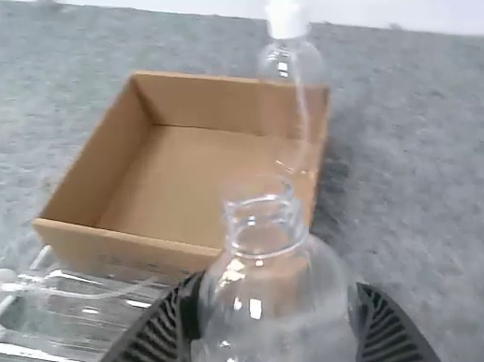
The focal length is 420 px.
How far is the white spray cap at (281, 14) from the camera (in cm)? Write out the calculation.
Real span ≈ 2.2 cm
Edges: (267, 14), (305, 14)
Apparent span = 305 − 267 = 38 px
Depth = focal length × real span ÷ apparent span = 420 × 2.2 ÷ 38 = 24.3 cm
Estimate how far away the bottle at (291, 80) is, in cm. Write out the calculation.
Real span ≈ 4.4 cm
Edges: (260, 82), (326, 79)
Apparent span = √((326 − 260)² + (82 − 79)²) = 66 px
Depth = focal length × real span ÷ apparent span = 420 × 4.4 ÷ 66 = 28.0 cm
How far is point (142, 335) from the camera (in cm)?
10.3
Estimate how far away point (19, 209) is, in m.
0.33
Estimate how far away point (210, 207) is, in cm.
32.6
